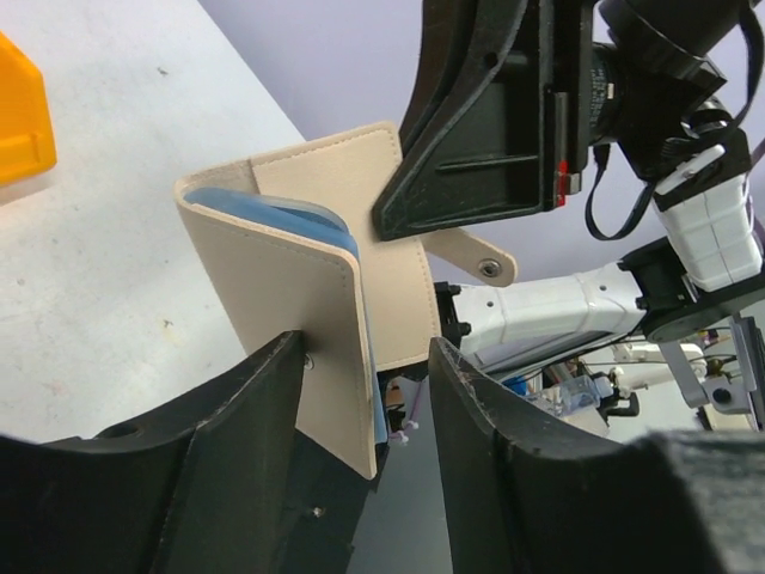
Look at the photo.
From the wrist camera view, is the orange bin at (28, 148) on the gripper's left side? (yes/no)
Yes
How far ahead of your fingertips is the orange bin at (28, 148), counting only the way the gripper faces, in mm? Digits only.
194
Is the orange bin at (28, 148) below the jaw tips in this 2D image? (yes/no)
No
